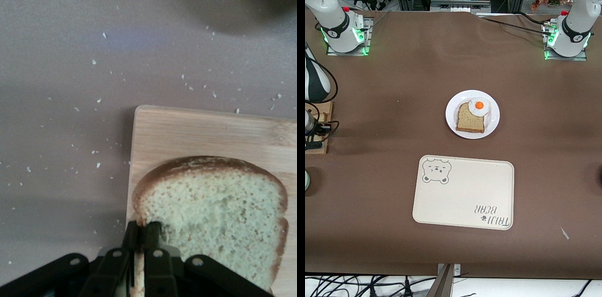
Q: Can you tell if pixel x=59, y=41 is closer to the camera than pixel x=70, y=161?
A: yes
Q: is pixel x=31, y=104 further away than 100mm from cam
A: yes
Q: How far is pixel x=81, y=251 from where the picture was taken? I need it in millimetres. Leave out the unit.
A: 192
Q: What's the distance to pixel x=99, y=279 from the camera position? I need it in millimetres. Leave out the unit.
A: 93
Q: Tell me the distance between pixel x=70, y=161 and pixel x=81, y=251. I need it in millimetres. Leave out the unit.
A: 77
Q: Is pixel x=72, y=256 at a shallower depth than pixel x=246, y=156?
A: yes
